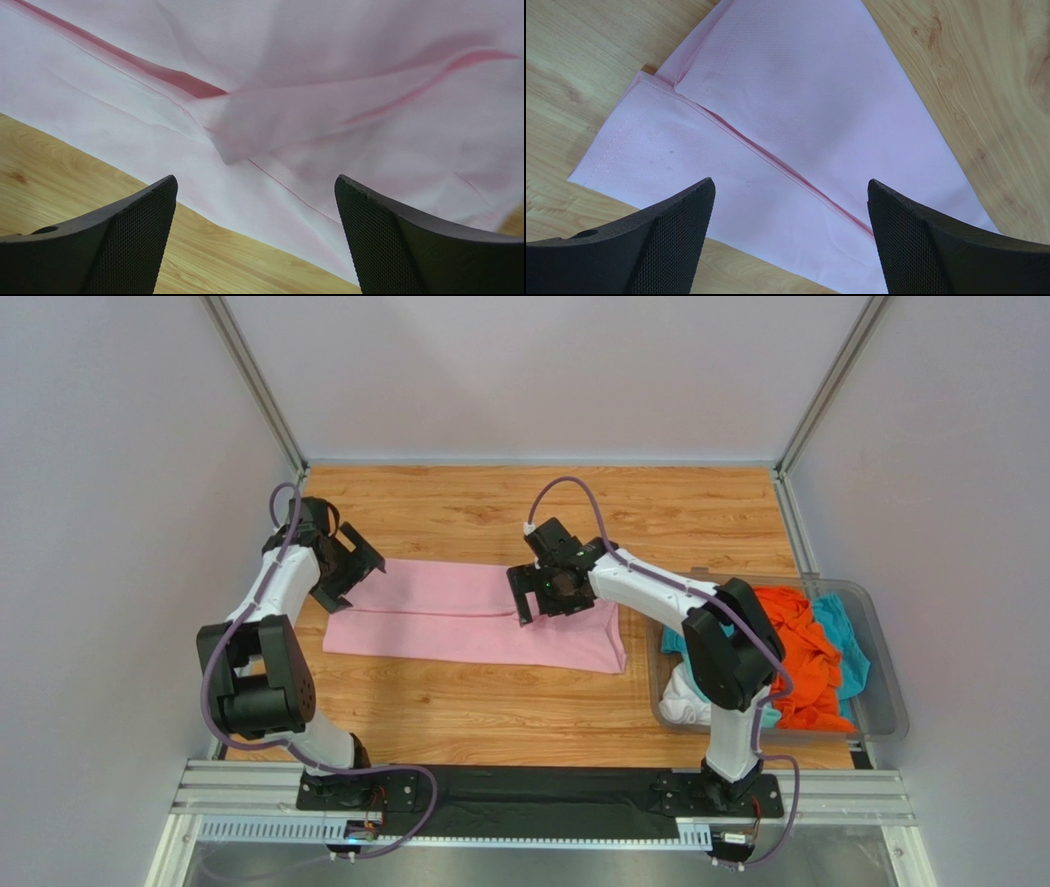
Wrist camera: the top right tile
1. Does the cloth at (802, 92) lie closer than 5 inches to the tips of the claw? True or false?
True
